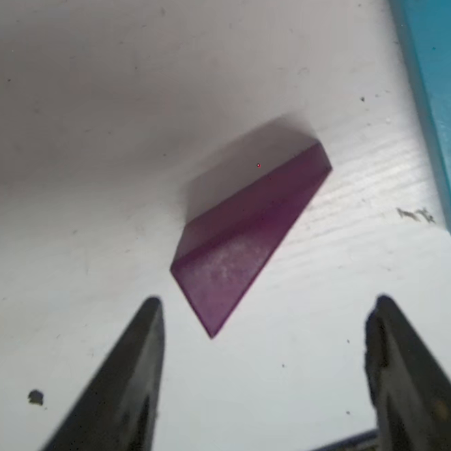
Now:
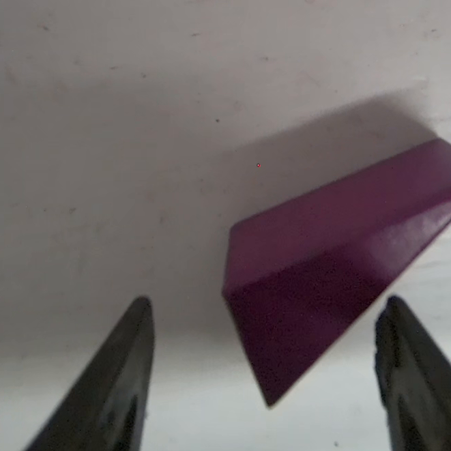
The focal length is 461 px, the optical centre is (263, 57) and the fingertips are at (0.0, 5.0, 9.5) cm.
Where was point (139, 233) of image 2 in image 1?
[123, 240]
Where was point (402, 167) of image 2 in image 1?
[291, 166]
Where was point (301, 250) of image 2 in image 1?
[220, 233]
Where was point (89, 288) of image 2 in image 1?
[94, 284]
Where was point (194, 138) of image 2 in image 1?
[150, 169]
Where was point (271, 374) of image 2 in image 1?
[211, 316]
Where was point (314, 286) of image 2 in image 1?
[232, 253]
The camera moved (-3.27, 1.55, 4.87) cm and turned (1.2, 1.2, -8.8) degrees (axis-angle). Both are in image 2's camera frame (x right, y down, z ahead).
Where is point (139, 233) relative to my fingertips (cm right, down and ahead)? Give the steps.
Same point in image 1: (123, 240)
Lens distortion: small
With the camera's turn undone = (123, 240) rotated by (-1.2, -1.2, 8.8) degrees = (84, 228)
Disparity in x = 84 - 139 = -55 px
Pixels from centre = 84 - 263 = -179 px
Depth = (focal length * move right - pixels from centre * move ahead) / disparity = (461 * (-3.27) - (-179) * 4.87) / (-55) = (-1507.47 - (-871.73)) / (-55) = -635.74 / (-55) = 11.6 cm
Right of the camera ≈ -3.1 cm
Down from the camera ≈ 4.1 cm
Offset = (right, down, depth) - fingertips = (-3.1, 4.1, 11.6) - (0.0, 5.0, 9.5) = (-3.1, -0.9, 2.1) cm
Would the fingertips close on that exact spot? no
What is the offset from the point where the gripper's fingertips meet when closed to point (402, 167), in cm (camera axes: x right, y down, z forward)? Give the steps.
Same point in image 1: (291, 166)
Lens distortion: small
With the camera's turn undone = (291, 166) rotated by (-1.2, -1.2, 8.8) degrees = (264, 178)
Disparity in x = 264 - 402 = -138 px
Pixels from centre = 264 - 263 = 1 px
Depth = (focal length * move right - pixels from centre * move ahead) / disparity = (461 * (-3.27) - 1 * 4.87) / (-138) = (-1507.47 - 4.87) / (-138) = -1512.34 / (-138) = 11.0 cm
Right of the camera ≈ 3.3 cm
Down from the camera ≈ 2.4 cm
Offset = (right, down, depth) - fingertips = (3.3, 2.4, 11.0) - (0.0, 5.0, 9.5) = (3.3, -2.6, 1.5) cm
Would the fingertips close on that exact spot? no
